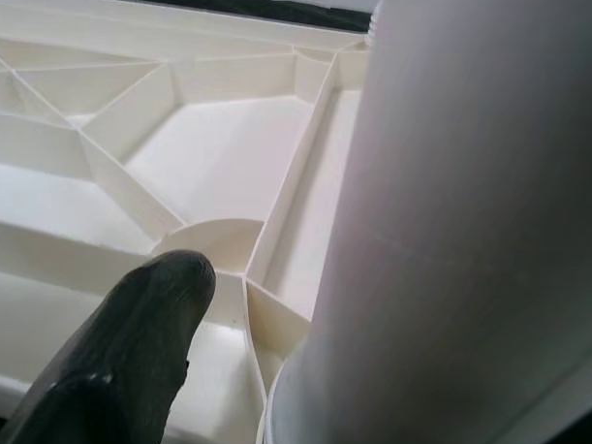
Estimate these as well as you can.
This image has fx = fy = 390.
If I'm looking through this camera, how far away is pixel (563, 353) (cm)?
The camera is 6.2 centimetres from pixel (563, 353).
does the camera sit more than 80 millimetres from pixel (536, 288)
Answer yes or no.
no
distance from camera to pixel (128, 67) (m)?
Its depth is about 0.246 metres.
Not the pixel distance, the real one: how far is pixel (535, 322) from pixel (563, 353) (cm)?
About 0.7 centimetres, straight-line.
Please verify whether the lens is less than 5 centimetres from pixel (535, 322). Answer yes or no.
no
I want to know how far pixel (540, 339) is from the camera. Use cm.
Pixel (540, 339) sits about 6.3 centimetres away.
